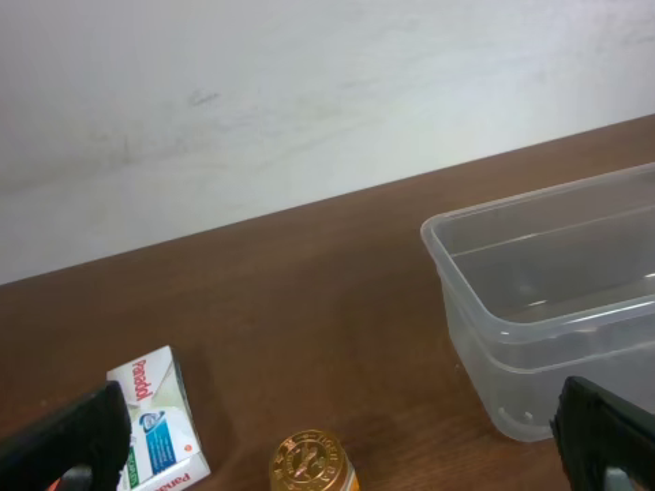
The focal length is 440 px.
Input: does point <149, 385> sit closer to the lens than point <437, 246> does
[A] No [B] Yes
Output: [A]
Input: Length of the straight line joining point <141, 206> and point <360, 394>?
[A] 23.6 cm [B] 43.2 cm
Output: [B]
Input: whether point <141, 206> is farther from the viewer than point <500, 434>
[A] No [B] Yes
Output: [B]
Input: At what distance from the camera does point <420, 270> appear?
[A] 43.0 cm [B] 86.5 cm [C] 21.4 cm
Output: [A]
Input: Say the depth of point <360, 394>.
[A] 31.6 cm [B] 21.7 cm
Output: [A]
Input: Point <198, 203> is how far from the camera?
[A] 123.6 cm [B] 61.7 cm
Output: [B]
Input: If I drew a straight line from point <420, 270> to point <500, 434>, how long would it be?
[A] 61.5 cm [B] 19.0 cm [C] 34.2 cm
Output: [B]
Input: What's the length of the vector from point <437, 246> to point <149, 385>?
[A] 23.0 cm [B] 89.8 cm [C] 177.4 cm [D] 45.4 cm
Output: [A]
